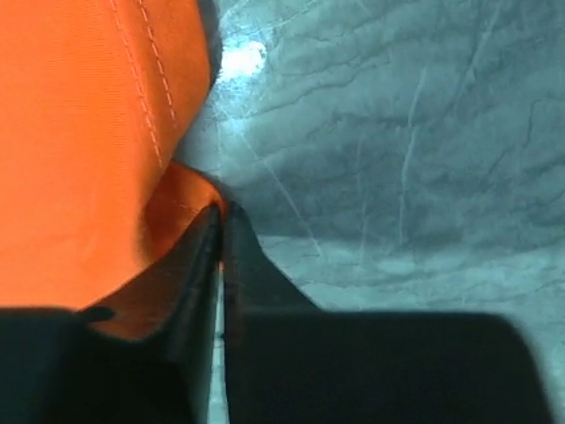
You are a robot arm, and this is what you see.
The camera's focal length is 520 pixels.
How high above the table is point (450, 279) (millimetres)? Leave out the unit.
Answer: 0
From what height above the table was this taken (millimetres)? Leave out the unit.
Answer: 113
